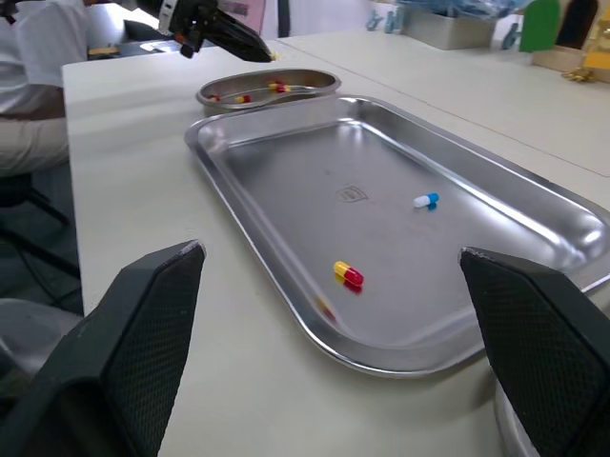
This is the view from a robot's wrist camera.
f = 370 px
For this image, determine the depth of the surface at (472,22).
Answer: ~25.5 in.
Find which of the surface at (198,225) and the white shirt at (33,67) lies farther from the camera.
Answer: The white shirt at (33,67).
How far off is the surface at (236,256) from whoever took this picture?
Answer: ~9.4 in.
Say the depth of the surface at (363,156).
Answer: ~13.6 in.
